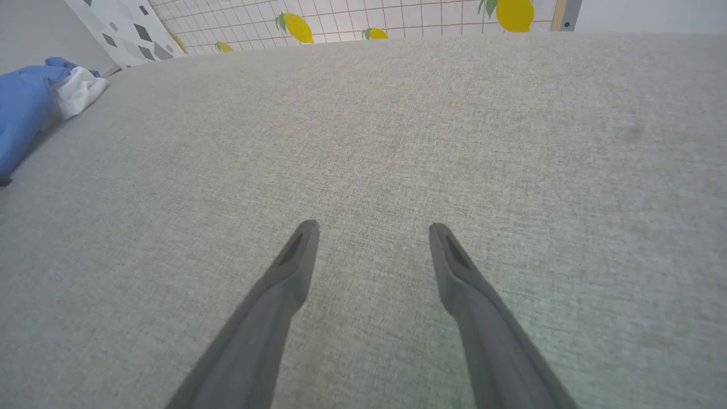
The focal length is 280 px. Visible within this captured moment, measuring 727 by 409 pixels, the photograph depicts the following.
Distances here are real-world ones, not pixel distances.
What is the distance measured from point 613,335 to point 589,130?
0.332 feet

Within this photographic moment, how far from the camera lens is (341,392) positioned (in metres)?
0.094

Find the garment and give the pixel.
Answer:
(23, 118)

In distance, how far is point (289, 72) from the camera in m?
0.261

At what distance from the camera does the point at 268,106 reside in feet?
0.728

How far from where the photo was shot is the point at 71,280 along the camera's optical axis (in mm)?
155

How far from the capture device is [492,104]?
16.7 cm

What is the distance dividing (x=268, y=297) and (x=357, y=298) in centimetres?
4.4

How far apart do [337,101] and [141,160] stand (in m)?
0.160

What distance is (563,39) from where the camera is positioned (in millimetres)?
207

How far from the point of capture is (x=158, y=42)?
43.16 inches

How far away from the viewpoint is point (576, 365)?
8.5cm

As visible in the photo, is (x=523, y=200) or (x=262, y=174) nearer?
(x=523, y=200)

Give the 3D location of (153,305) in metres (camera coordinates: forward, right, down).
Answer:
(0.131, -0.100, 0.049)

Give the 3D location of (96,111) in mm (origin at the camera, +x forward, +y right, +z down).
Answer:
(321, -318, -108)

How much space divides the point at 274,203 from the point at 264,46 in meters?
0.967

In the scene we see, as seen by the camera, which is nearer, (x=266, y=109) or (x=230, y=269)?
(x=230, y=269)

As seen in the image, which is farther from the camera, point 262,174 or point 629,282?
point 262,174
